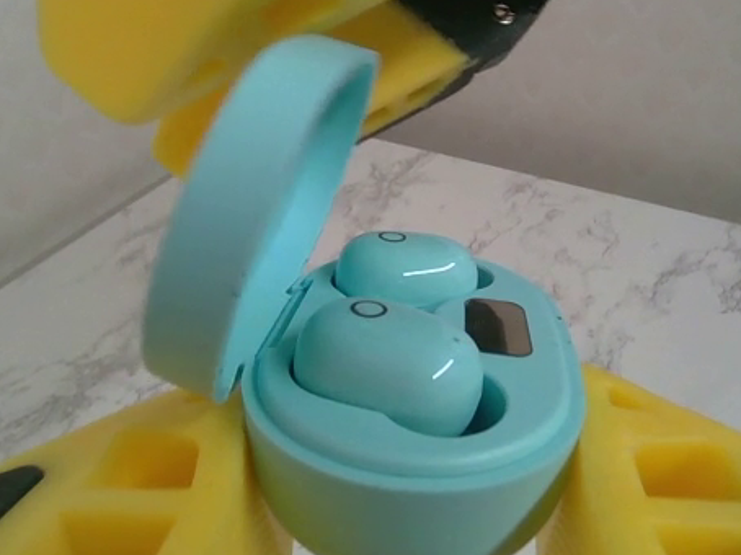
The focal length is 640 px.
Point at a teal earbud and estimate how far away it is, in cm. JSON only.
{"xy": [390, 358], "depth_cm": 6.3}
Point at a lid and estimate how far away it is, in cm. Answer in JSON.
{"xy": [268, 170], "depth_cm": 5.5}
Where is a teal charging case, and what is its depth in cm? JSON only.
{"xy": [399, 505], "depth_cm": 5.7}
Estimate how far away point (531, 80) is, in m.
0.740
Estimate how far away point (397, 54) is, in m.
0.131
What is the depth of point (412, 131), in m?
0.851
